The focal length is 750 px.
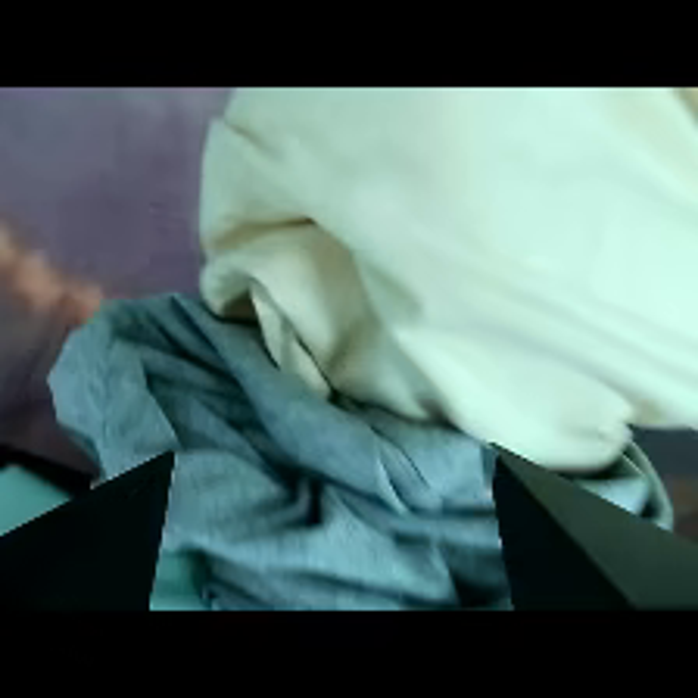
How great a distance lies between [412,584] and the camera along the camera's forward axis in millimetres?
116

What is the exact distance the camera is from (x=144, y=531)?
0.113 meters

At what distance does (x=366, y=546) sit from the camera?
12.6 centimetres

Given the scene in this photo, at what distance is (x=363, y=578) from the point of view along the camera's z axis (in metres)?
0.117

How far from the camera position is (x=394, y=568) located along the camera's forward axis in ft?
0.394

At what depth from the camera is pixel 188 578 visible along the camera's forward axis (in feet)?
0.437

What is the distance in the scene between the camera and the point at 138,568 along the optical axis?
0.374ft
